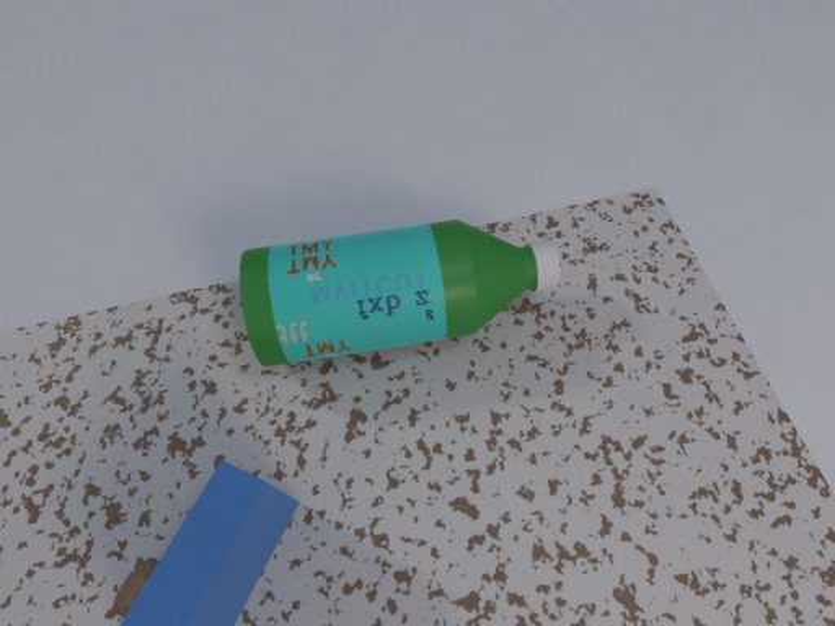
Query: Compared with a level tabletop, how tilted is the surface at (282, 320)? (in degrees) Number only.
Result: 43
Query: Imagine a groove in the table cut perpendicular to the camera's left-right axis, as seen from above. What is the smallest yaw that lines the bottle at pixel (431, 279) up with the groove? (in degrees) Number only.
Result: 82
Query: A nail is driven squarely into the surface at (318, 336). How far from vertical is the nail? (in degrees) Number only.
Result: 65
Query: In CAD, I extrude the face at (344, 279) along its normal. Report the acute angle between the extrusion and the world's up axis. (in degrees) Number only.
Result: 15
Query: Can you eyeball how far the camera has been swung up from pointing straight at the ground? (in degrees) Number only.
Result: 26
